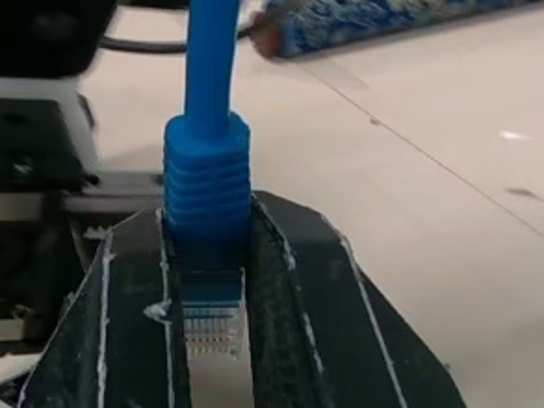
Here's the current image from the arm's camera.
The camera is separated from point [260, 260] by 8.7cm.
As the crow flies, point [487, 308] to point [151, 373] is 23.7cm.
Point [173, 175] and point [177, 355] differ in depth, and the closer of them is point [177, 355].
In camera coordinates, point [104, 245] has a depth of 8.2cm.
